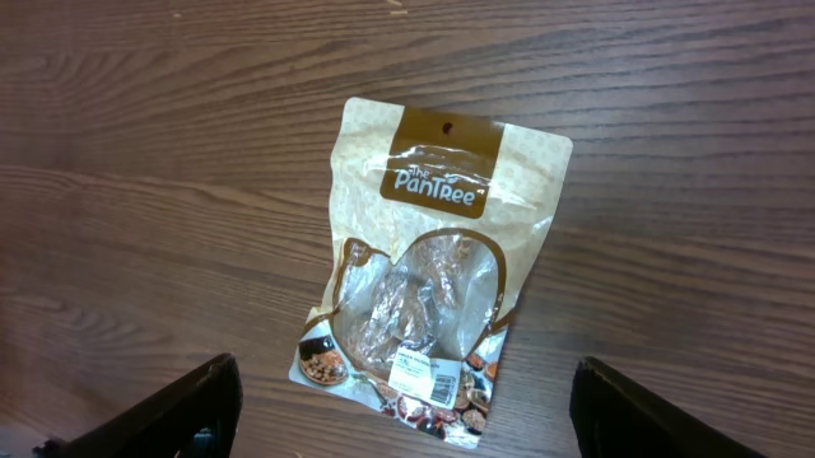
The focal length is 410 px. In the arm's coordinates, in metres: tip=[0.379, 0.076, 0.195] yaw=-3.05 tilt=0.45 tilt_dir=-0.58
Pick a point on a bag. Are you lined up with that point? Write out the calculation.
Bag: at (446, 190)
Where the gripper would land: (508, 239)
Gap right in the picture ≈ -0.041 m
Gap up in the picture ≈ 0.031 m
Picture right, in the arm's axes = (cos(yaw), sin(yaw)) = (cos(-3.05), sin(-3.05)) = (-0.996, -0.091)
Picture up, in the arm's axes = (-sin(yaw), cos(yaw)) = (0.091, -0.996)
Move = gap right · picture right + gap up · picture up = -0.041 · (-0.996, -0.091) + 0.031 · (0.091, -0.996) = (0.044, -0.027) m
Target = tip + move = (0.379, 0.076) + (0.044, -0.027) = (0.423, 0.049) m
Length of the move = √(0.044² + (-0.027)²) = 0.052 m
Lined up (within 0.02 m)? 0.052 ≥ 0.02, so no
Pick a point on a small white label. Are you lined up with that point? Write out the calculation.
Small white label: at (423, 375)
Where the gripper would land: (508, 239)
Gap right in the picture ≈ -0.053 m
Gap up in the picture ≈ -0.101 m
Picture right, in the arm's axes = (cos(yaw), sin(yaw)) = (cos(-3.05), sin(-3.05)) = (-0.996, -0.091)
Picture up, in the arm's axes = (-sin(yaw), cos(yaw)) = (0.091, -0.996)
Move = gap right · picture right + gap up · picture up = -0.053 · (-0.996, -0.091) + (-0.101) · (0.091, -0.996) = (0.044, 0.105) m
Target = tip + move = (0.379, 0.076) + (0.044, 0.105) = (0.423, 0.181) m
Length of the move = √(0.044² + 0.105²) = 0.114 m
Lined up (within 0.02 m)? 0.114 ≥ 0.02, so no
